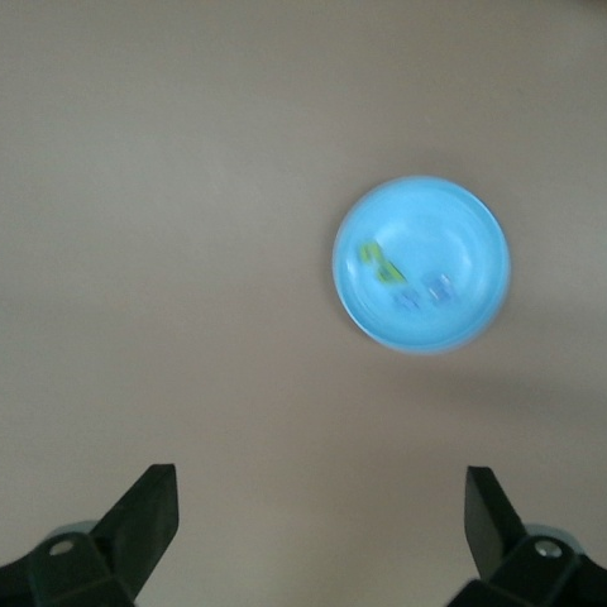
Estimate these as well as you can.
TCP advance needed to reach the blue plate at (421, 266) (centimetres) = 43.2
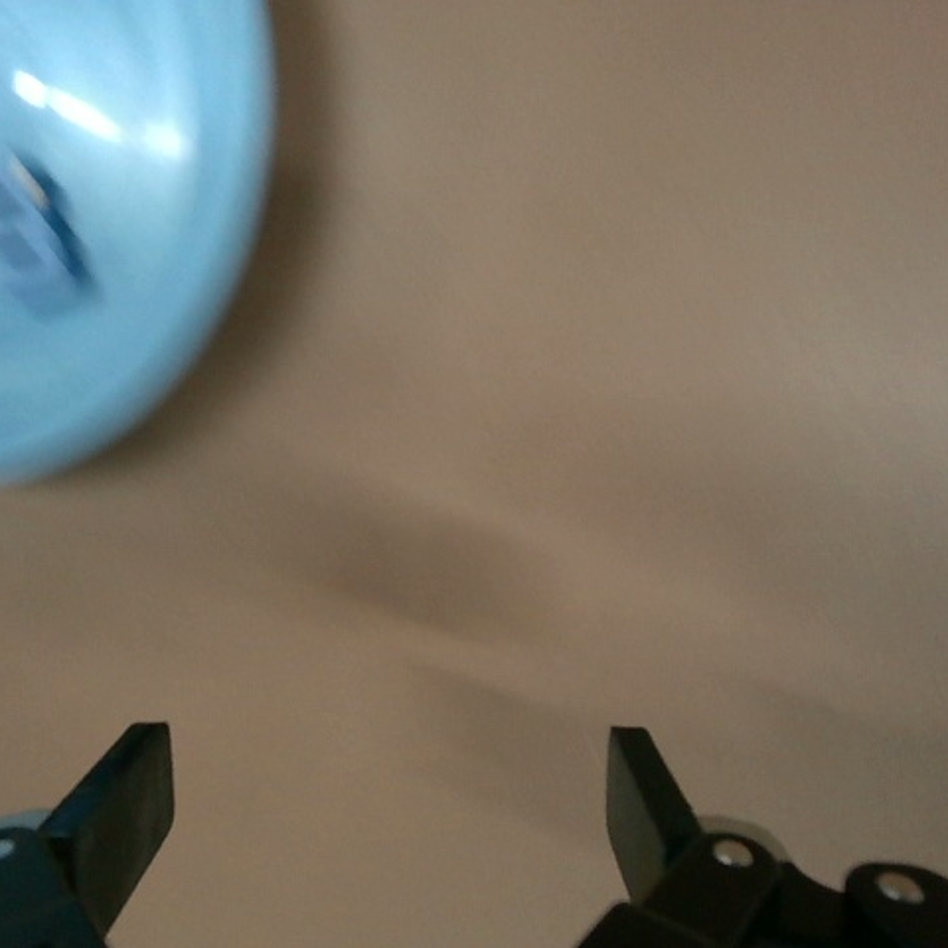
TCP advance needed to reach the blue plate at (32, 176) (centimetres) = 5.4
